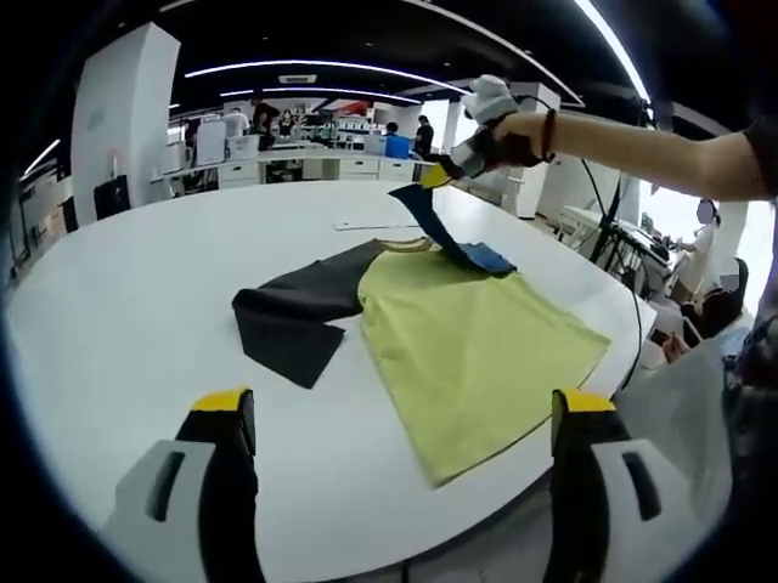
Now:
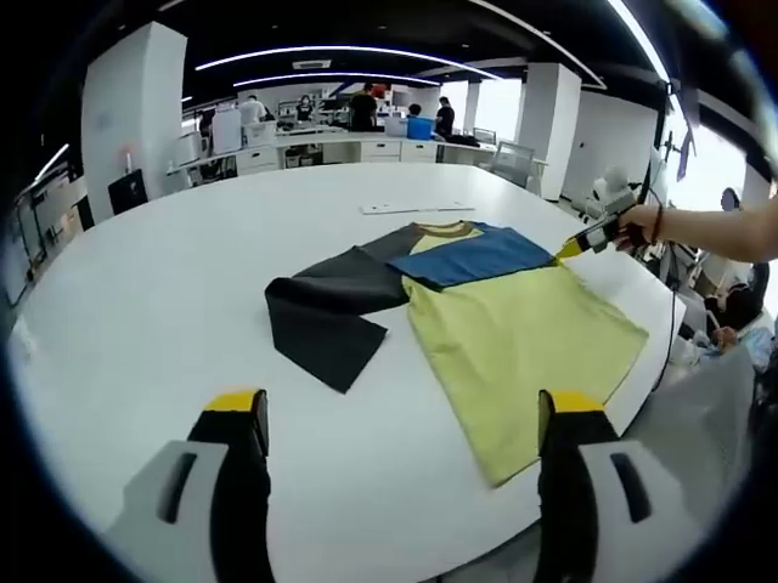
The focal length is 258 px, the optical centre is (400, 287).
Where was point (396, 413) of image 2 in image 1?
[343, 412]
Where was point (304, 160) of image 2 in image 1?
[284, 176]
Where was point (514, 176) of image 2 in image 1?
[490, 194]
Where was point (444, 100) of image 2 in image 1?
[423, 118]
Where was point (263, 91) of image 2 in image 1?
[247, 103]
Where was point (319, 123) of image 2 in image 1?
[300, 138]
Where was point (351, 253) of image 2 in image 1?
[314, 266]
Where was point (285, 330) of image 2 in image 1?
[252, 337]
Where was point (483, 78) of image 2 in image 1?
[463, 96]
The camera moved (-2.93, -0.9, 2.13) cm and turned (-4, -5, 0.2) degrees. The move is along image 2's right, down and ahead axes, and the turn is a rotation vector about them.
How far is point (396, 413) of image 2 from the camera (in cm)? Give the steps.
In image 1: (343, 412)
Lens distortion: too large to triangulate
Depth: about 20.1 cm
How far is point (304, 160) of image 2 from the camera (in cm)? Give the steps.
In image 1: (284, 176)
Lens distortion: too large to triangulate
Depth: about 405.9 cm
